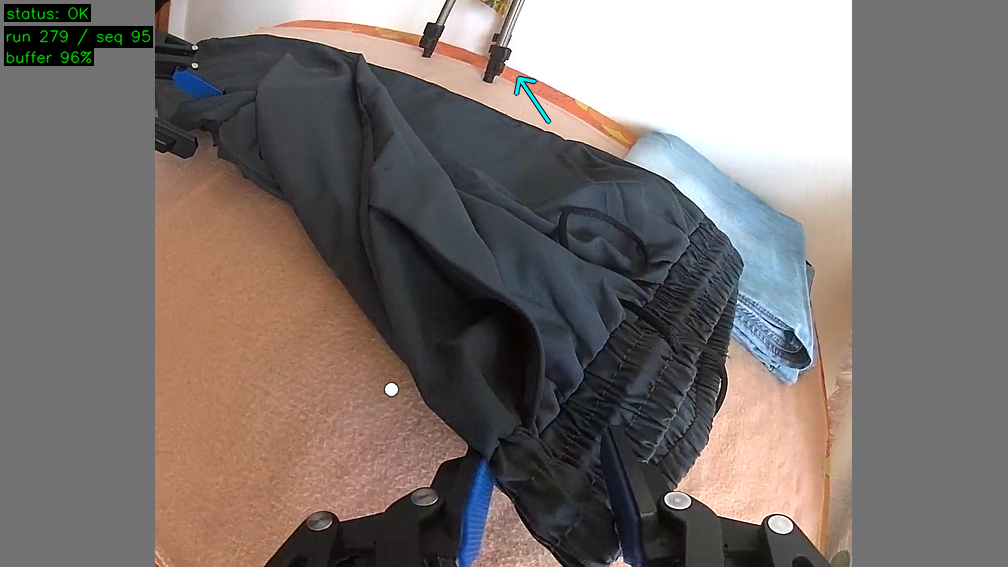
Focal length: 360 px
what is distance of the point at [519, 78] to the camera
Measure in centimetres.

44.7cm

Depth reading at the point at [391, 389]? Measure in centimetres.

15.5cm

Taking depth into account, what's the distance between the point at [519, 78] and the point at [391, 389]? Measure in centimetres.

45.2cm

